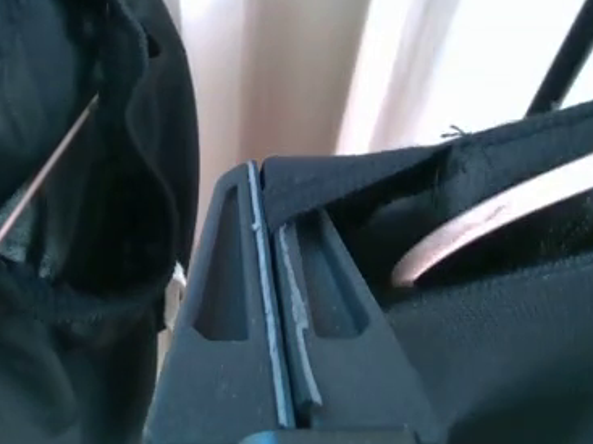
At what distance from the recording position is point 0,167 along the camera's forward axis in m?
0.27

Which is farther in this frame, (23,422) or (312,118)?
(312,118)

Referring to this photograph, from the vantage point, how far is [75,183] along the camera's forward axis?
0.34 meters

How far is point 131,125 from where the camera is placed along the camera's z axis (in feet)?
0.97

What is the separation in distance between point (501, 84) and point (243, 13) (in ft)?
1.35

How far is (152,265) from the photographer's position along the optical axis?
28.1 cm

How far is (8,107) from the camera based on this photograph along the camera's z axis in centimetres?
26.4

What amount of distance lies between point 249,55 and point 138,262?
37.2cm

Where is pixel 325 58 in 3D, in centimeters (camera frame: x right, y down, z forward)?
(3.2, -19.4, 62.4)

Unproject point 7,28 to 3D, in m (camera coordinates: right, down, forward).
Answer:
(-0.149, -0.100, 0.248)

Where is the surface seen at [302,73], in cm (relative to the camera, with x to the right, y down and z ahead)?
(0.6, -17.9, 63.0)

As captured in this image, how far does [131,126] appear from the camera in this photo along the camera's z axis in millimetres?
295

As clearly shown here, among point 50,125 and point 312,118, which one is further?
point 312,118

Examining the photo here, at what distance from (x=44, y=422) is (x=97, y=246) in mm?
113

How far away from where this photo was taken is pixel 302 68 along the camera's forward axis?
624mm

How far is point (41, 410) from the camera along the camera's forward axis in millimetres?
295

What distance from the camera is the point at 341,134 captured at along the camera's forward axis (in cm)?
72.5

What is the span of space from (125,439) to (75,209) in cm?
20.1

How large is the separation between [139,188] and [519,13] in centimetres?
58.9

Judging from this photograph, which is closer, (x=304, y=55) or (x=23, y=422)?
(x=23, y=422)

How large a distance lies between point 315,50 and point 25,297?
483mm
